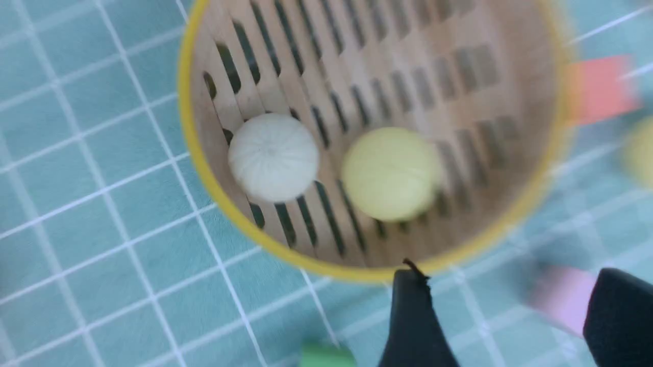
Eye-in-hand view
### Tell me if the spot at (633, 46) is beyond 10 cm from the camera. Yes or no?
Yes.

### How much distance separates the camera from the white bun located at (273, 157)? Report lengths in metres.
0.264 m.

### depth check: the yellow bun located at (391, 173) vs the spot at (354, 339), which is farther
The spot at (354, 339).

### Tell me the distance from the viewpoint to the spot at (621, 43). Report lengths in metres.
0.347 m.

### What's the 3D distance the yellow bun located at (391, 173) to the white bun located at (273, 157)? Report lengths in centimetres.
6.8 cm.

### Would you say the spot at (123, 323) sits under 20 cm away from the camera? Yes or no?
No.

